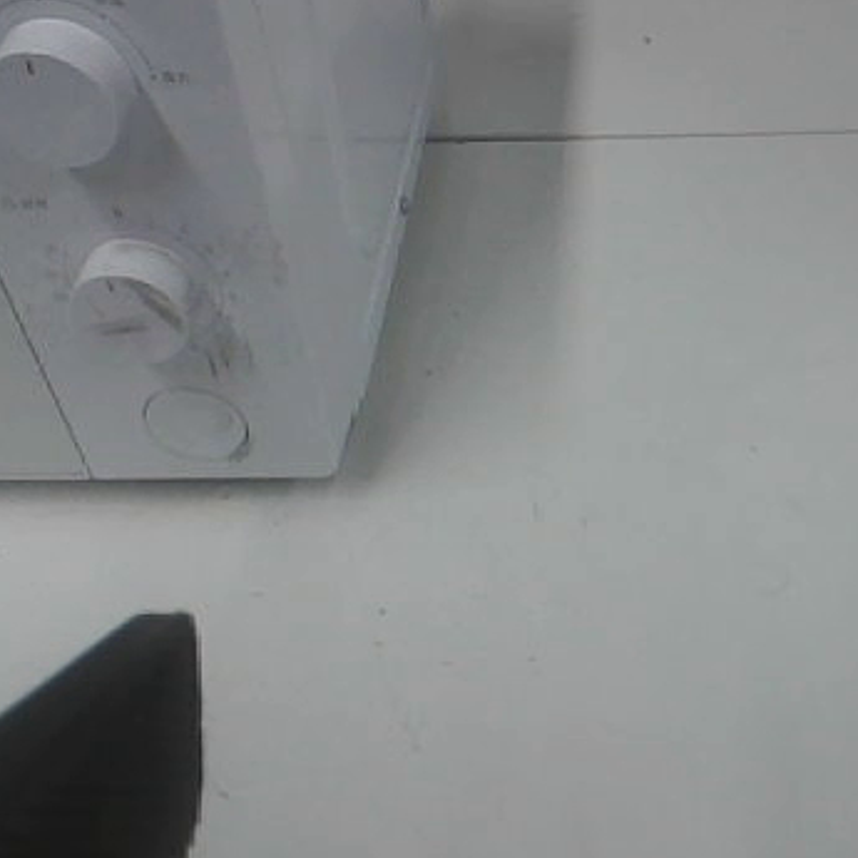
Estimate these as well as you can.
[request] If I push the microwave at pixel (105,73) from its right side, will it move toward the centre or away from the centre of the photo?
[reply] Away from the centre.
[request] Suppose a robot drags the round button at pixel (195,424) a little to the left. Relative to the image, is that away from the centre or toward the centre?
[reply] Away from the centre.
